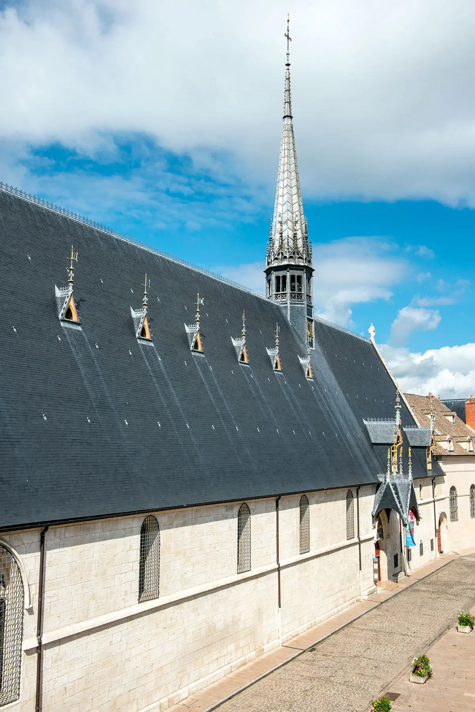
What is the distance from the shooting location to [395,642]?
2870 centimetres

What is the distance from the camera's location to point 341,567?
3412 centimetres

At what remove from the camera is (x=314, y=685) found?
918 inches

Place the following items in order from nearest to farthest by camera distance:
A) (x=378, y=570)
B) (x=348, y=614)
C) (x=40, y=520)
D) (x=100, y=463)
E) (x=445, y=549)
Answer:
(x=40, y=520), (x=100, y=463), (x=348, y=614), (x=378, y=570), (x=445, y=549)

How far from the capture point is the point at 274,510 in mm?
27953

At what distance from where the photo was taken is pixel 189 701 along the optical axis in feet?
70.3

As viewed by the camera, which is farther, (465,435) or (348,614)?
(465,435)

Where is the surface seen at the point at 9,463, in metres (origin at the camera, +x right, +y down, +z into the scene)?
(-6.33, 2.99, 16.94)

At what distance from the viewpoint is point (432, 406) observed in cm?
5797

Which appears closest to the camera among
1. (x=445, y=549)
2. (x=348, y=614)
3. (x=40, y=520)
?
(x=40, y=520)

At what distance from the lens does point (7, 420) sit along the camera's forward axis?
1770 centimetres

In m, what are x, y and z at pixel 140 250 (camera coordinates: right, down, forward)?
(-4.74, -5.15, 29.92)

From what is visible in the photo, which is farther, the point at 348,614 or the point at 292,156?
the point at 292,156

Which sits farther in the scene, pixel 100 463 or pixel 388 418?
pixel 388 418

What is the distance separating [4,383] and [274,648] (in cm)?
1737

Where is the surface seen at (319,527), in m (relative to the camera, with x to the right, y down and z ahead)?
(4.28, 8.91, 31.81)

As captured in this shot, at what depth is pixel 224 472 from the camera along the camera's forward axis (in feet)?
83.3

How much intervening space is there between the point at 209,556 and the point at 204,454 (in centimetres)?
398

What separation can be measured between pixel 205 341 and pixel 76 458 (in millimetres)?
12256

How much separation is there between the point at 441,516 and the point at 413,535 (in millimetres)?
8415

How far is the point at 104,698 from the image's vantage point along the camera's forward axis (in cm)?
1831

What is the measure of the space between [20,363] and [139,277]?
10121 mm

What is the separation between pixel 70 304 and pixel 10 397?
531 cm
